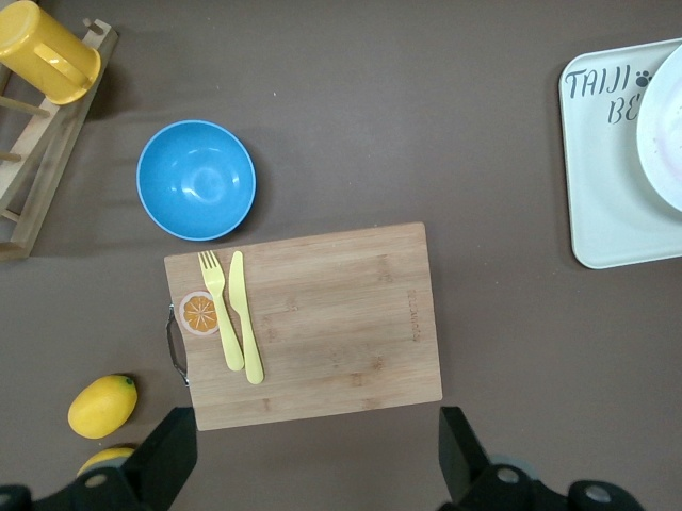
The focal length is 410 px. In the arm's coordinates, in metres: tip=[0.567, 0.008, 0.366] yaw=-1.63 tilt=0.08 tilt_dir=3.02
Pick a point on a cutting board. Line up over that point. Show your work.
Cutting board: pixel (320, 309)
Going straight down, the gripper lands at: (337, 263)
Error right in the picture ≈ -0.024 m
Error up in the picture ≈ -0.059 m
Picture right, in the arm's axes = (cos(yaw), sin(yaw)) = (cos(-1.63), sin(-1.63)) = (-0.059, -0.998)
Picture up, in the arm's axes = (-sin(yaw), cos(yaw)) = (0.998, -0.059)
Move = error right * picture right + error up * picture up = -0.024 * (-0.059, -0.998) + (-0.059) * (0.998, -0.059) = (-0.057, 0.027) m
Target = tip + move = (0.567, 0.008) + (-0.057, 0.027) = (0.510, 0.035) m
Distance to move = sqrt((-0.057)^2 + 0.027^2) = 0.063 m
Already lined up (within 0.02 m)? 0.063 >= 0.02, so no
